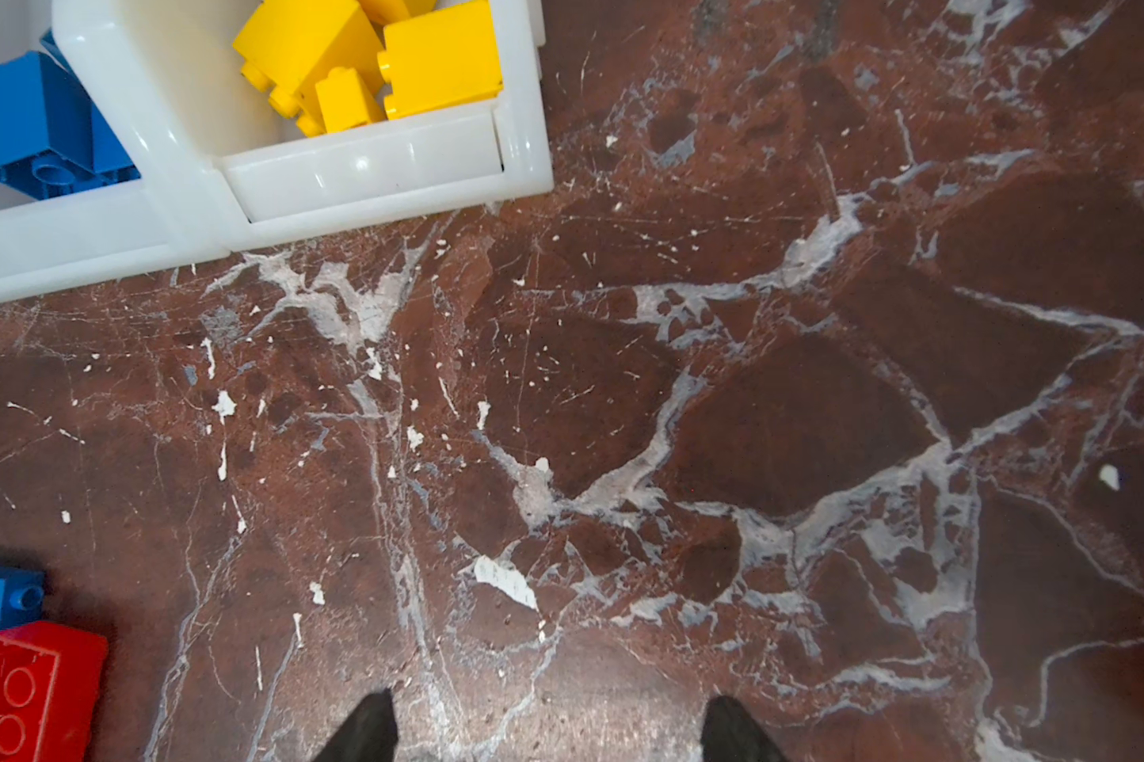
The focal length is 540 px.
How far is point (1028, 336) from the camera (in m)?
0.180
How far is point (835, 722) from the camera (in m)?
0.178
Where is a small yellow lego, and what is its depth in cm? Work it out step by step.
Position in the image: (310, 32)
Opposite edges: (271, 105), (354, 1)
Apparent size = √((354 − 271)² + (105 − 1)²) = 133 px
True size ≈ 4.5 cm
Depth = focal length × true size ÷ apparent size = 540 × 4.5 ÷ 133 = 18.3 cm
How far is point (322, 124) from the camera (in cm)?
20.3
